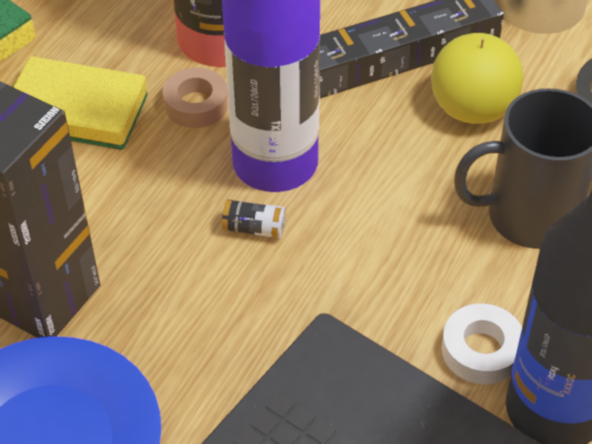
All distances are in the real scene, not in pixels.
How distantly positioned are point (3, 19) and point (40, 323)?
1.150 feet

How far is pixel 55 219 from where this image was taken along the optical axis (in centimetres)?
95.4

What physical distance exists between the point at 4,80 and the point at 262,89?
0.307 m

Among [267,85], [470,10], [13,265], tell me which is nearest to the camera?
[13,265]

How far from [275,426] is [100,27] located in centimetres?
48.0

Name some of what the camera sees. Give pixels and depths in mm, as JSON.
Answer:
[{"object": "sponge", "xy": [88, 99], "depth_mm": 1161}, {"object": "mug", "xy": [530, 175], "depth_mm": 1019}]

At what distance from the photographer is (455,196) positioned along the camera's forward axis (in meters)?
1.121

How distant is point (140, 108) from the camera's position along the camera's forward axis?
3.877 feet

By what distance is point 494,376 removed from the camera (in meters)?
0.995

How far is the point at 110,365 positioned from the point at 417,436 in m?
0.240

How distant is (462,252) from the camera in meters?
1.082

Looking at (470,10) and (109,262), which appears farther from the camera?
(470,10)

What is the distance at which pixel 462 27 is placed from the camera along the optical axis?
47.31 inches

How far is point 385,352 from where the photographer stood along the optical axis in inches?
39.62

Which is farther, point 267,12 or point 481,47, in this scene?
point 481,47

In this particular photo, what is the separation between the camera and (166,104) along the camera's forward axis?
1173mm

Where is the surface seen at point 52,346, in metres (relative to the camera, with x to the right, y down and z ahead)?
(-0.189, 0.096, 1.010)

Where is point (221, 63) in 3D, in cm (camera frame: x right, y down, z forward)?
(-7.0, -14.8, 121.8)
